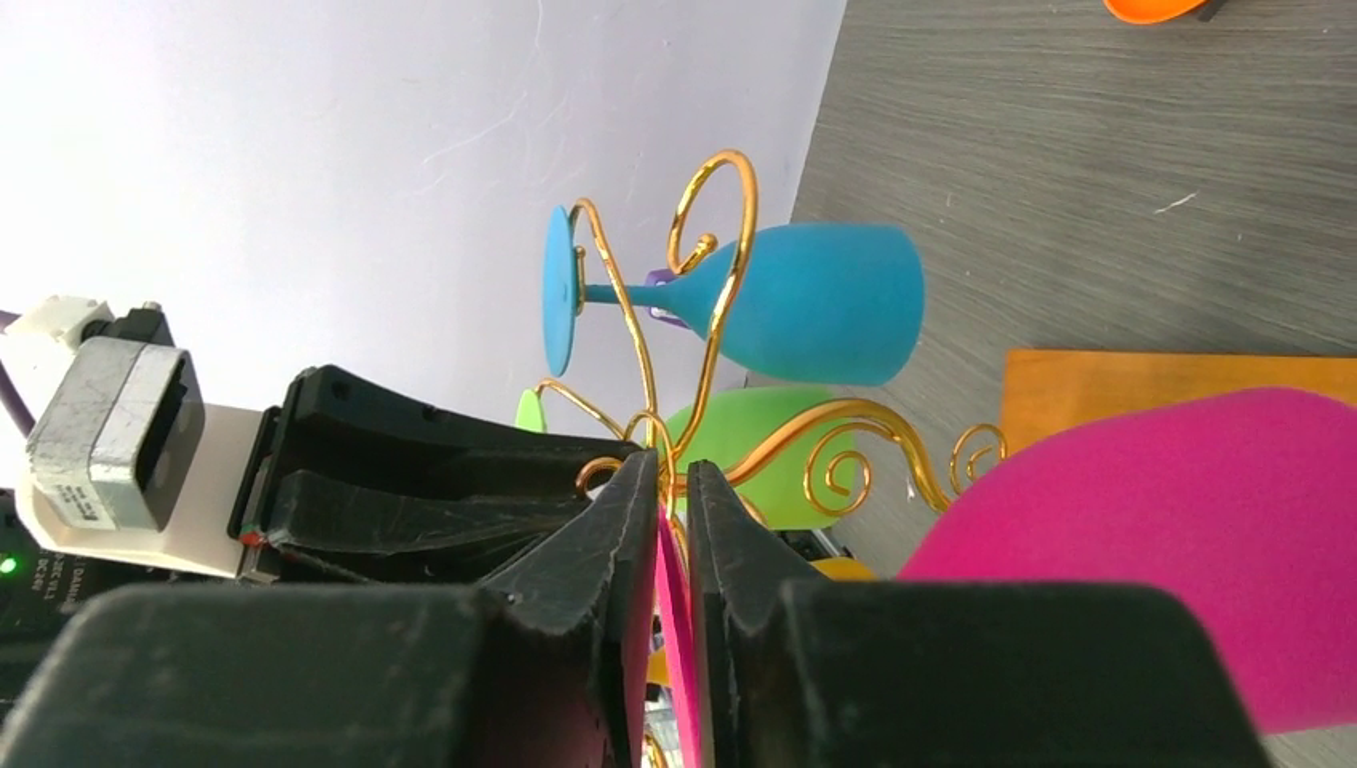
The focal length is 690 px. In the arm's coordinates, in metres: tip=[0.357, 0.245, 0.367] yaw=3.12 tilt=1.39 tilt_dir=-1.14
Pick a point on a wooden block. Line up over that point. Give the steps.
Wooden block: at (1066, 388)
Where the gripper would land: right of the image
Offset right in the image ≈ -0.161 m
Offset up in the image ≈ 0.074 m
Image right, in the arm's axes = (cos(yaw), sin(yaw)) = (cos(3.12), sin(3.12)) = (-1.000, 0.022)
Image up, in the arm's axes = (-sin(yaw), cos(yaw)) = (-0.022, -1.000)
Move = offset right × image right + offset up × image up = -0.161 × (-1.000, 0.022) + 0.074 × (-0.022, -1.000) = (0.159, -0.078) m
New position = tip + move = (0.357, 0.245) + (0.159, -0.078) = (0.516, 0.167) m
Length of the move = √(0.159² + (-0.078)²) = 0.177 m
Lined up to begin with (within 0.02 m)? 0.177 ≥ 0.02, so no
